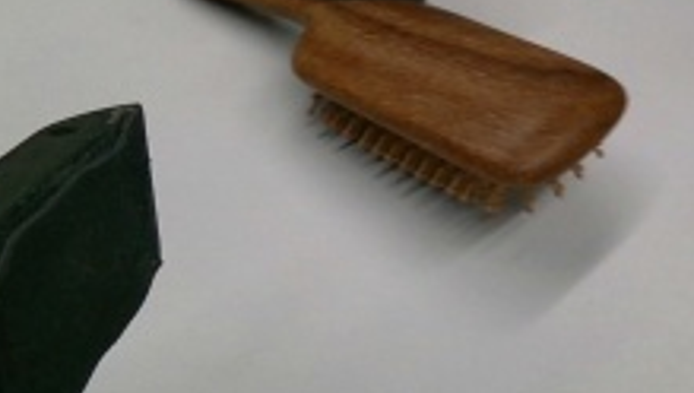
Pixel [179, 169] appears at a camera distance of 27.8 cm.
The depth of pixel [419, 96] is 25.3 cm.
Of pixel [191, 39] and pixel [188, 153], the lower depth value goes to pixel [188, 153].
